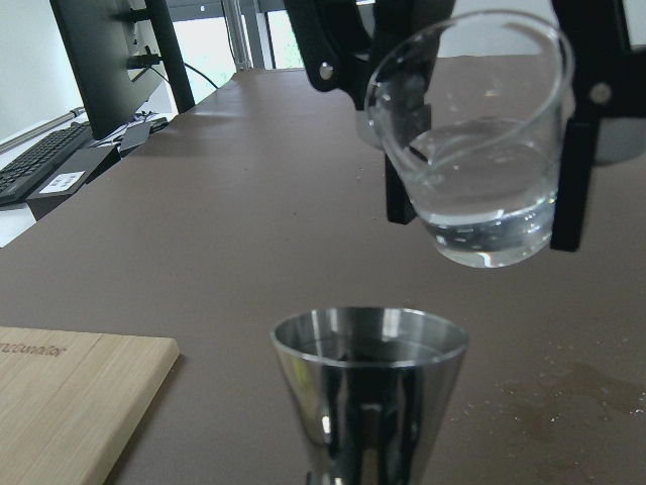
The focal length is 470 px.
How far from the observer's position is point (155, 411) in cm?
32.9

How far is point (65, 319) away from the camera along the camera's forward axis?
16.91 inches

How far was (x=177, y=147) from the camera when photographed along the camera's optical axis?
805mm

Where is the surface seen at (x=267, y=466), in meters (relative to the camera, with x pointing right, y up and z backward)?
(-0.034, -0.134, -0.285)

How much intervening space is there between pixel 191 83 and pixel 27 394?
84.1cm

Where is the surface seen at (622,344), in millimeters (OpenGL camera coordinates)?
(214, -71, -335)

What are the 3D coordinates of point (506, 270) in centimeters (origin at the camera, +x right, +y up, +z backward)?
(16.4, -2.2, -42.2)

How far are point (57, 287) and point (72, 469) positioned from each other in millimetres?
250

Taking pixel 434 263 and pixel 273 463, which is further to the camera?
pixel 434 263

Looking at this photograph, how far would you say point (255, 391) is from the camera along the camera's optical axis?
13.16 inches

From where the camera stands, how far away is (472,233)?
125 mm

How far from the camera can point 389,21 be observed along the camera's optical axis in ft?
0.419

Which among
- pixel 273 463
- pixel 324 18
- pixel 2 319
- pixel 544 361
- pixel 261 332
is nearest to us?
pixel 324 18

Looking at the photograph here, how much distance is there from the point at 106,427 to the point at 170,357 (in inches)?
2.74

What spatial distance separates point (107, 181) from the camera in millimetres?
710

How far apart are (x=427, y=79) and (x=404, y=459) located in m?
0.093

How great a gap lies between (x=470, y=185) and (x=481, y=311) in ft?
0.930

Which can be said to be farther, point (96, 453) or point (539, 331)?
point (539, 331)

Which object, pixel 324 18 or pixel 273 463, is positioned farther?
pixel 273 463

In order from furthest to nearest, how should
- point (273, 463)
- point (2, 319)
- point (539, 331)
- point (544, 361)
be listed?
point (2, 319), point (539, 331), point (544, 361), point (273, 463)

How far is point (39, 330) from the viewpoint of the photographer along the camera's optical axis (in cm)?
39.1

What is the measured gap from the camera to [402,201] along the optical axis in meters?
0.156

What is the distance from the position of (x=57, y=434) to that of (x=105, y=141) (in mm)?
944
